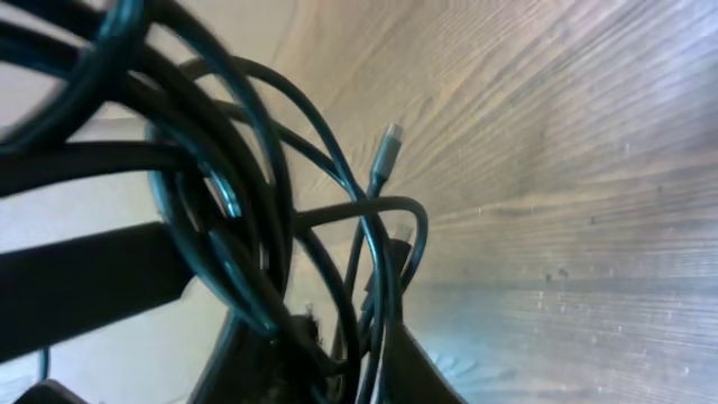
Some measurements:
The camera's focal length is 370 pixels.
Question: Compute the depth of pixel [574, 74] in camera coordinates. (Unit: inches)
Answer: ~9.6 inches

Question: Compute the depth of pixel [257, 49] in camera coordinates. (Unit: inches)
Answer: ~26.0 inches

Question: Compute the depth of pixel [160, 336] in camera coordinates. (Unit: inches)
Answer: ~31.3 inches

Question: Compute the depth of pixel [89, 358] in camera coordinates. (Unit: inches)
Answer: ~28.9 inches

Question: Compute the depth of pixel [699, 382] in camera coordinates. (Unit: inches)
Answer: ~8.9 inches

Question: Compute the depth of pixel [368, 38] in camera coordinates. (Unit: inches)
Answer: ~16.8 inches

